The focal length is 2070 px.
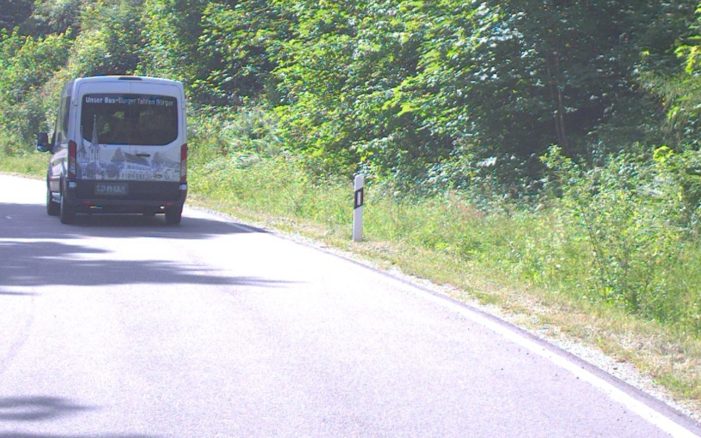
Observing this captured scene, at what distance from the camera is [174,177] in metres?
32.9

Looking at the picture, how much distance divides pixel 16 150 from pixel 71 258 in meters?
47.4

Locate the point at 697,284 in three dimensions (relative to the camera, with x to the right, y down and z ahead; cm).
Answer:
(360, 68, 2162)

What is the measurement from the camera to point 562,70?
115ft

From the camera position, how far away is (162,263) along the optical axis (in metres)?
24.2

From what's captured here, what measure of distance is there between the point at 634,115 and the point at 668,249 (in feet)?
32.7

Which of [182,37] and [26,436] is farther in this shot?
[182,37]

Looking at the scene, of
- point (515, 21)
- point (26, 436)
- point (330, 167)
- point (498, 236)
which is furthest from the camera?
point (330, 167)

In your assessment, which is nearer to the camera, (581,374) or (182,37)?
(581,374)

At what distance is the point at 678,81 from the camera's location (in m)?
26.9

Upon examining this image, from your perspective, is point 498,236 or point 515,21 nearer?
point 498,236

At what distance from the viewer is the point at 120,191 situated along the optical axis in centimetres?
3256

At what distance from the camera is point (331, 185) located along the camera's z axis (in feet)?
141

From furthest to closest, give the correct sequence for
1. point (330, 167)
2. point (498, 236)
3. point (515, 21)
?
point (330, 167) > point (515, 21) > point (498, 236)

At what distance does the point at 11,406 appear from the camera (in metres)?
11.7

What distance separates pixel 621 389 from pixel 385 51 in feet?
89.2

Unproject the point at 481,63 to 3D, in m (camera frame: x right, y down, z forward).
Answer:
(2.15, -2.53, 33.97)

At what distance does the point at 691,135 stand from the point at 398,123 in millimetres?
12033

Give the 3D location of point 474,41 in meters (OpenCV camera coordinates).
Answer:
(1.93, -2.76, 32.43)

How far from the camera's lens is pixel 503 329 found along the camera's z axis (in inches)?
655

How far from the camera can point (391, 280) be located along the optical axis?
71.6 feet

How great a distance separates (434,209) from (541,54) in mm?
3858

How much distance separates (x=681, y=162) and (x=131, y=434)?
1540cm
